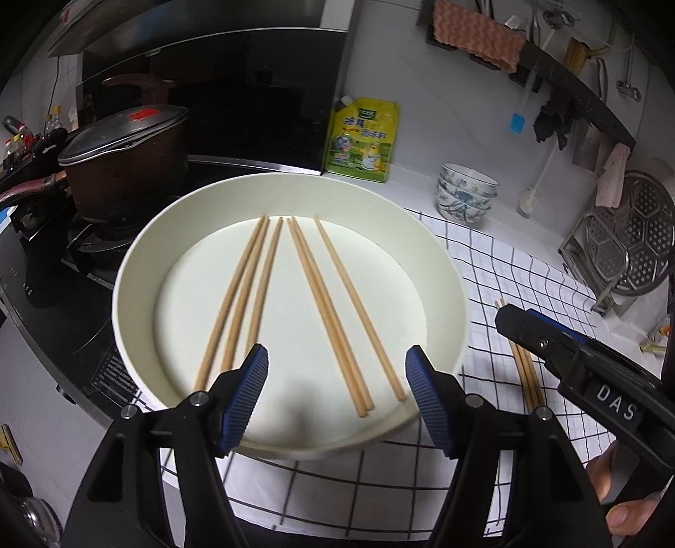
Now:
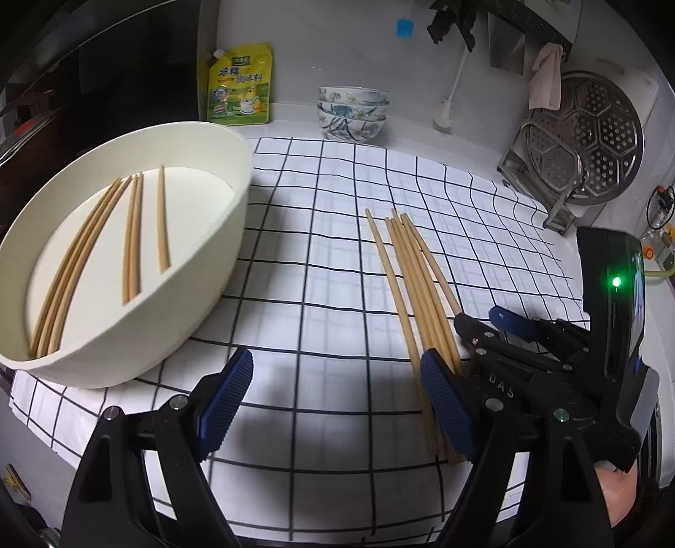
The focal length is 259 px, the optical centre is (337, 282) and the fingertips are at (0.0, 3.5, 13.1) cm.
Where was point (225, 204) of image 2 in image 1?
[409, 289]
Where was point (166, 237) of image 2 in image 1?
[362, 307]
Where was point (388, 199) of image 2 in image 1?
[497, 288]
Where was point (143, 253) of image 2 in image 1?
[342, 318]
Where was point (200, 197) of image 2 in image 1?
[375, 270]
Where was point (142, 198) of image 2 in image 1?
[310, 250]
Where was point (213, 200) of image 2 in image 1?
[390, 278]
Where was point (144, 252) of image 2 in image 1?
[343, 318]
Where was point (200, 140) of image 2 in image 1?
[371, 210]
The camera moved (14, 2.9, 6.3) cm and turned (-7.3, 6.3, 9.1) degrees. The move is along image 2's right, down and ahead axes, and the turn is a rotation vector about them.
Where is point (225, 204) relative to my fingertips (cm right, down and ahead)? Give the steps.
In image 1: (409, 289)
Lens distortion: too large to triangulate
Estimated depth ≈ 21.4 cm
Right of the camera ≈ -10.3 cm
Down from the camera ≈ -7.2 cm
Offset = (right, down, depth) - fingertips = (-10.3, -7.2, 21.4) - (0.0, 3.5, 13.1) = (-10.3, -10.7, 8.3) cm
Would closing now pinch that exact spot? no
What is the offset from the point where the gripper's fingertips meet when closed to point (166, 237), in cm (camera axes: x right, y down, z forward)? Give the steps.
In image 1: (362, 307)
Lens distortion: too large to triangulate
Estimated depth ≈ 17.9 cm
Right of the camera ≈ -14.3 cm
Down from the camera ≈ -3.8 cm
Offset = (right, down, depth) - fingertips = (-14.3, -3.8, 17.9) - (0.0, 3.5, 13.1) = (-14.3, -7.3, 4.8) cm
Would closing now pinch that exact spot? no
